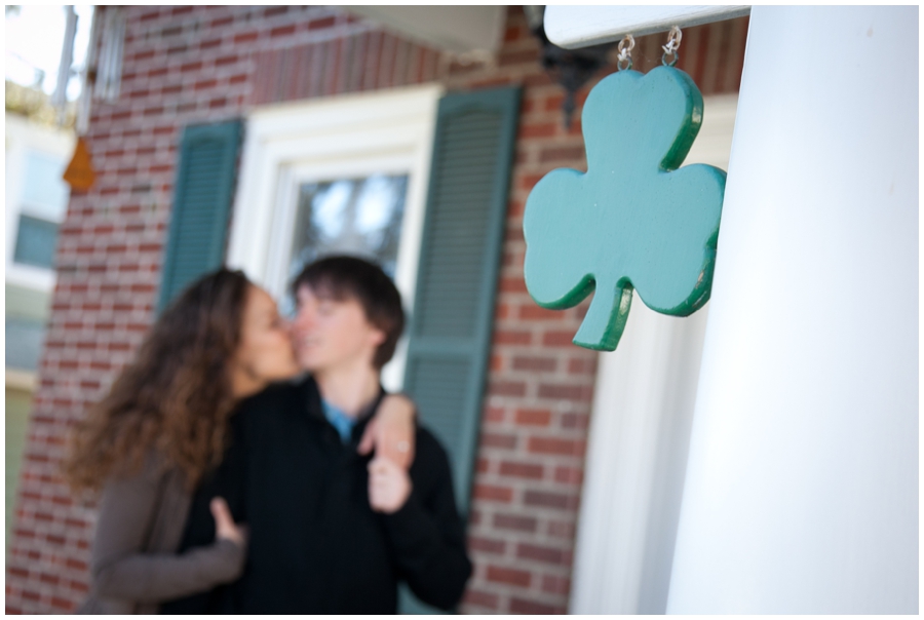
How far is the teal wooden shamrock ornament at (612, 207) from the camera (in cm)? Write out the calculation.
Edges: (614, 72), (614, 350)
Actual span ≈ 27.5 cm
Span in the image = 350 - 72 = 278 px
Focal length ≈ 930 px
Depth = focal length * actual span / span in the image = 930 * 27.5 / 278 = 92.0 cm
